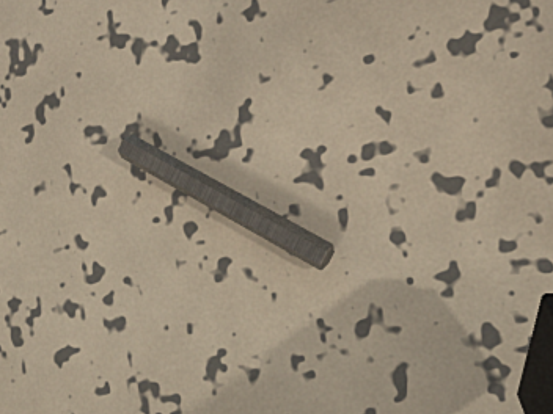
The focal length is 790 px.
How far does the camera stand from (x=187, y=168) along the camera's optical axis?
169 mm

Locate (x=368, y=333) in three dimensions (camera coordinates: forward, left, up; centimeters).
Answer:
(15.7, -1.8, -2.5)

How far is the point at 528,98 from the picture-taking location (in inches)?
5.78

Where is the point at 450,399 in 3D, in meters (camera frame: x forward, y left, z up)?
(0.151, -0.033, -0.037)

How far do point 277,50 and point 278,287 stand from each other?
0.163 ft

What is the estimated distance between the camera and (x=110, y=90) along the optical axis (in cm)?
18.2

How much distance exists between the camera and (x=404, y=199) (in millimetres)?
155

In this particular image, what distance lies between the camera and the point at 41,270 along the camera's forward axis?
188 mm

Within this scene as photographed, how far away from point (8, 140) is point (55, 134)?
0.014m

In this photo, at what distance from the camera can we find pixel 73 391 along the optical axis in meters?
0.184

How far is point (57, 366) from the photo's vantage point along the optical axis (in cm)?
18.6

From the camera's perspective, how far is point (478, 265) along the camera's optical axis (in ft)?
0.490

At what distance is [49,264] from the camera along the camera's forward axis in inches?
7.37

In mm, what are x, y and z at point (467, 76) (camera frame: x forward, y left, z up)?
(151, -36, 25)
